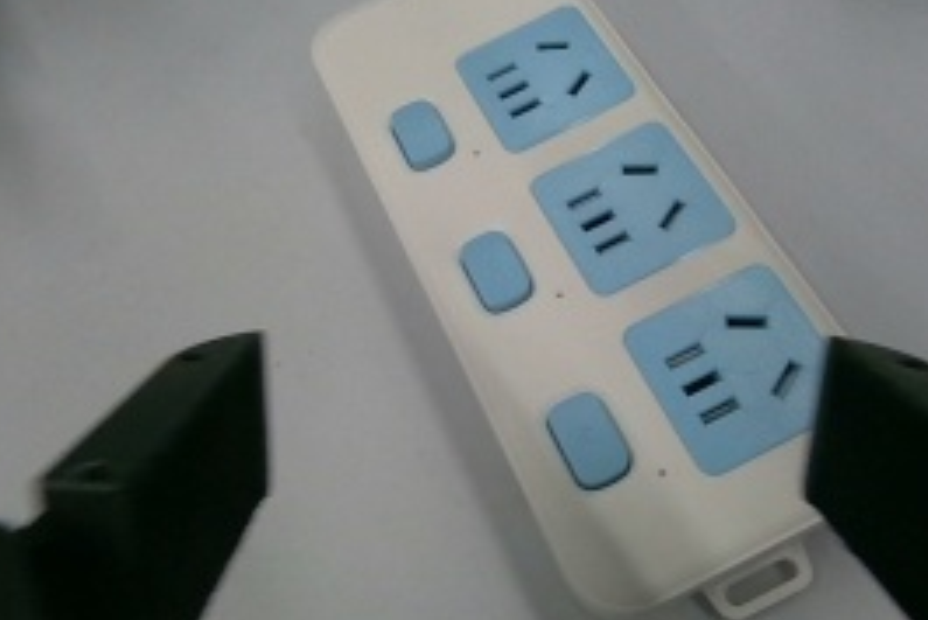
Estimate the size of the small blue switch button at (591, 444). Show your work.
True size ≈ 1.8 cm
Opposite edges: (566, 399), (612, 482)
Apparent size = √((612 - 566)² + (482 - 399)²) = 95 px
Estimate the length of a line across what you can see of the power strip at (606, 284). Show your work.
True size ≈ 6.8 cm
Opposite edges: (461, 356), (750, 214)
Apparent size = √((750 - 461)² + (356 - 214)²) = 322 px
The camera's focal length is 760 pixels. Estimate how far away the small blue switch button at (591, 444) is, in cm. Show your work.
Depth = focal length · true size / apparent size = 760 · 1.8 / 95 = 14.4 cm
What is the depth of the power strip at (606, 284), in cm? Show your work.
Depth = focal length · true size / apparent size = 760 · 6.8 / 322 = 16.0 cm
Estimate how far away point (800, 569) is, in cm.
15.5
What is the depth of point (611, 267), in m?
0.16
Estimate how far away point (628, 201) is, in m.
0.17
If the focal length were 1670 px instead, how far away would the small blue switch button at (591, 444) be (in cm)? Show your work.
Depth = focal length · true size / apparent size = 1670 · 1.8 / 95 = 31.6 cm
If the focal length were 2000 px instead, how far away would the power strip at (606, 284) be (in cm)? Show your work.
Depth = focal length · true size / apparent size = 2000 · 6.8 / 322 = 42.2 cm
